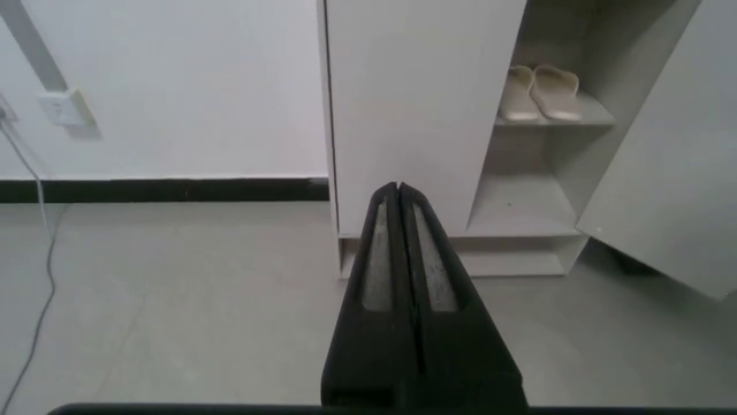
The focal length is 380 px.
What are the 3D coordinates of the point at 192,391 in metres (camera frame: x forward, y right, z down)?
(0.593, -0.274, 0.280)

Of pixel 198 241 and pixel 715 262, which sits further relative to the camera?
pixel 198 241

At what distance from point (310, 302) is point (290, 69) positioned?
17.03 inches

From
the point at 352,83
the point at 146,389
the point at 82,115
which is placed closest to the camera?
the point at 352,83

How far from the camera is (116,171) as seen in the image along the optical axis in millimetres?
833

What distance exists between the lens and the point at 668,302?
72.8 centimetres

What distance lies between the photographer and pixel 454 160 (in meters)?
0.553

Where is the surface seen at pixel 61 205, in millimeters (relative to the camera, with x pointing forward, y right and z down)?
(875, -710, -18)

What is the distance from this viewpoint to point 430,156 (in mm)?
544

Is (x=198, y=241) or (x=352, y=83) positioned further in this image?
(x=198, y=241)

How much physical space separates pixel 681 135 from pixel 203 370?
78.5 cm

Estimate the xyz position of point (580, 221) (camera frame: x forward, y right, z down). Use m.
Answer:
(0.652, 0.370, 0.015)

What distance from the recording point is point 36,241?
808 mm

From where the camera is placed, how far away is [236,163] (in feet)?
2.726

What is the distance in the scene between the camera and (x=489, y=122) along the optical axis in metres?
0.513

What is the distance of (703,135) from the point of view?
485 mm

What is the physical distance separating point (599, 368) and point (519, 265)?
21.7 cm

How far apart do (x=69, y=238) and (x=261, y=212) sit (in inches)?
16.18

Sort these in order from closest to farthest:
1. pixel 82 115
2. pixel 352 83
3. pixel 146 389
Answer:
pixel 352 83, pixel 146 389, pixel 82 115

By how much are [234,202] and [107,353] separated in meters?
0.385

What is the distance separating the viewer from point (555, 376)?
62.6 centimetres

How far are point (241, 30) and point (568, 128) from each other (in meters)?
0.625

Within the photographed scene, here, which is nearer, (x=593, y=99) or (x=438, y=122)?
(x=438, y=122)
